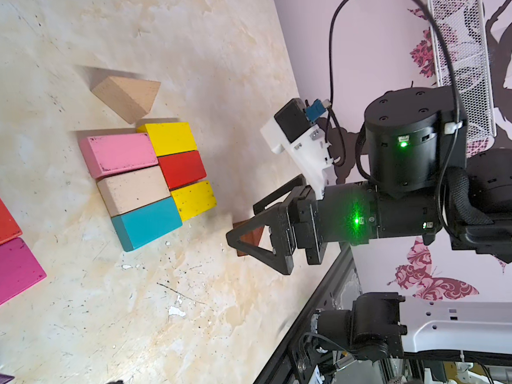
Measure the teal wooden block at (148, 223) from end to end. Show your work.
Physical span ≈ 6.1 cm
Edge pixels: (118, 235), (178, 213)
Span in the image = sqrt((178 - 118)^2 + (235 - 213)^2) = 64 px
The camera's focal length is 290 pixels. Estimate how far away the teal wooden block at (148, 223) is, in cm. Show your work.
Distance from the camera = focal length * physical span / span in the image = 290 * 6.1 / 64 = 27.6 cm
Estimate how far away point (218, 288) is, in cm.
34.6
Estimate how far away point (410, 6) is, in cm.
57.9
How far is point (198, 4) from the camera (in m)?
0.40
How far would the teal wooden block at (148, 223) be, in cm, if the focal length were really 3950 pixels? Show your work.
Distance from the camera = focal length * physical span / span in the image = 3950 * 6.1 / 64 = 376.5 cm
